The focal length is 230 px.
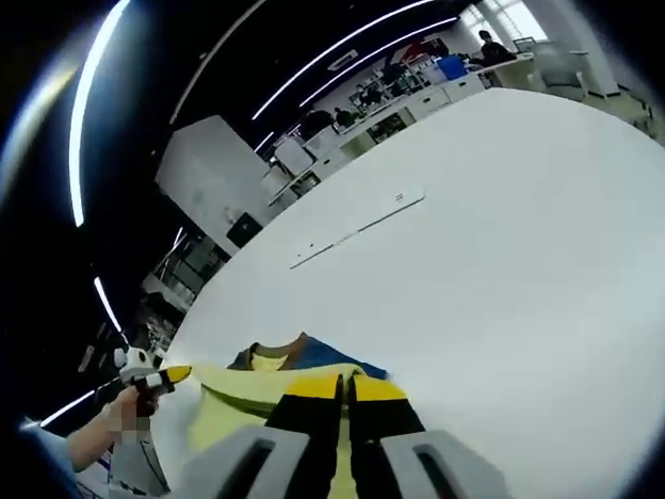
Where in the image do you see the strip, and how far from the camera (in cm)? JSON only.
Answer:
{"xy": [356, 225], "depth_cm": 38.3}

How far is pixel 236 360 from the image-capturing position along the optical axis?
0.992 ft

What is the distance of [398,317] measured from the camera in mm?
185

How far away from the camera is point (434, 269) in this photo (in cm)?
19.5

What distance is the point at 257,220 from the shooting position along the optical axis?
2536mm

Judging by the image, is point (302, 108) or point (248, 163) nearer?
point (248, 163)

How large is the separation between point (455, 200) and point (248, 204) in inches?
102.47

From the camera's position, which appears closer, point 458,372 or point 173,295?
point 458,372

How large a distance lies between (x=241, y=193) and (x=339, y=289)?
8.510 ft

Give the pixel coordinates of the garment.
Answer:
(255, 396)

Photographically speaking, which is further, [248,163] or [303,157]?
[248,163]

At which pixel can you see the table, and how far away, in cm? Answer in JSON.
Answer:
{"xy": [521, 241], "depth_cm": 14.0}

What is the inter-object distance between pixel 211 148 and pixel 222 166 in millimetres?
340

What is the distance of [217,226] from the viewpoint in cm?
269.4

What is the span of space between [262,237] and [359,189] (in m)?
0.641

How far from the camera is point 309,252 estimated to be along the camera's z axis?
0.446 meters

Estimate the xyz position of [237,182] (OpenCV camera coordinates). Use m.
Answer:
(-1.169, -0.835, 2.515)

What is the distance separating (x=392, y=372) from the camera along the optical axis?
146 millimetres

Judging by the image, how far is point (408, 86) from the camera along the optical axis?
3.864m

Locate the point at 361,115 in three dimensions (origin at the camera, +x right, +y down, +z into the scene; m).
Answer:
(0.624, -3.029, 4.400)
